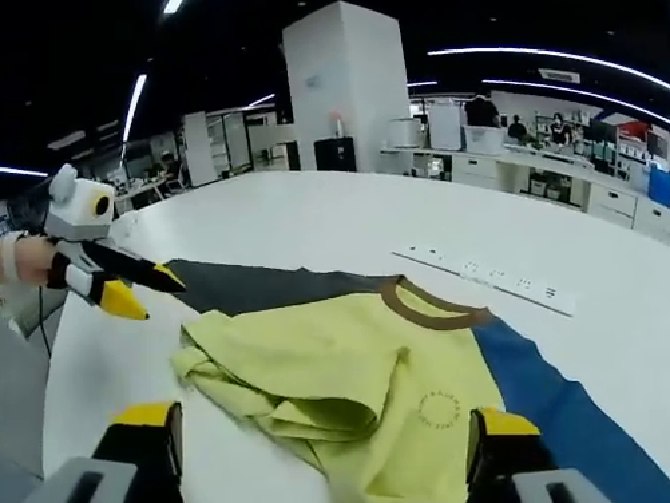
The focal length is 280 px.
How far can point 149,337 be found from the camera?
0.298 meters

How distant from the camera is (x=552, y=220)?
53.5 cm

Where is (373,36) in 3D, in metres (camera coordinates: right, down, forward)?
(0.449, -2.361, 2.409)

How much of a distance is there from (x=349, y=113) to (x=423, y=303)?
104.01 inches

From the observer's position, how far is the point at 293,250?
19.50 inches

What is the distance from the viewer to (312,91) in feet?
9.093

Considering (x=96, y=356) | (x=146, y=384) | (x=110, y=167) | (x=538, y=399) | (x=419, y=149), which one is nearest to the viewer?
(x=538, y=399)

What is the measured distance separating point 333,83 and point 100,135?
520.5cm

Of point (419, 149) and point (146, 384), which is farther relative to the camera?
point (419, 149)

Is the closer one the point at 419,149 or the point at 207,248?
the point at 207,248

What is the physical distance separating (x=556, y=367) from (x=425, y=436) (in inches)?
6.06

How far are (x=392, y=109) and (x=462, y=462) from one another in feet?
10.493

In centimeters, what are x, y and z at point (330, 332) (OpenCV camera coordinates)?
(-0.4, 8.2, 27.8)

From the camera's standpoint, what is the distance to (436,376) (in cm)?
21.0

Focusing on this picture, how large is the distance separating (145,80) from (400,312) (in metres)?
4.910

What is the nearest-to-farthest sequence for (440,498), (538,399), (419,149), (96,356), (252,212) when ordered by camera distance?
(440,498) < (538,399) < (96,356) < (252,212) < (419,149)

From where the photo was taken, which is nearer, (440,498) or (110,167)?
(440,498)

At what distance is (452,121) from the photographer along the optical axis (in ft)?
6.453

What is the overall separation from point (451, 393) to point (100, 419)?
1.109ft

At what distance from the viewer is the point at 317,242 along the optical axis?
1.684ft

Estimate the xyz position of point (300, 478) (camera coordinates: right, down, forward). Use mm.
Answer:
(-22, 152, 144)

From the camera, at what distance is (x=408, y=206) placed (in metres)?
0.664

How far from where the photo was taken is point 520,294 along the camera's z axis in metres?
0.301
